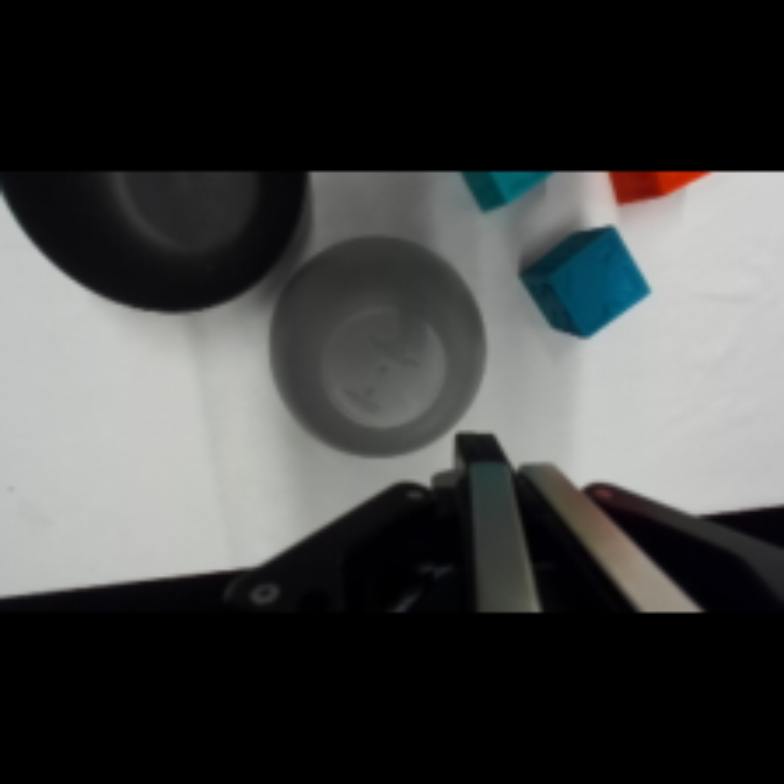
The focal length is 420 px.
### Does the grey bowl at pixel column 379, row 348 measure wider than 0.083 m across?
yes

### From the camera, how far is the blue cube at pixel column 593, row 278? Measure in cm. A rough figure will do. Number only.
30

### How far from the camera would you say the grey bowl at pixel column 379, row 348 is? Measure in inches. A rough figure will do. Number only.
11

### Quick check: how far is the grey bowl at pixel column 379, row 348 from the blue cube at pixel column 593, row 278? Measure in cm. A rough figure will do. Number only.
16

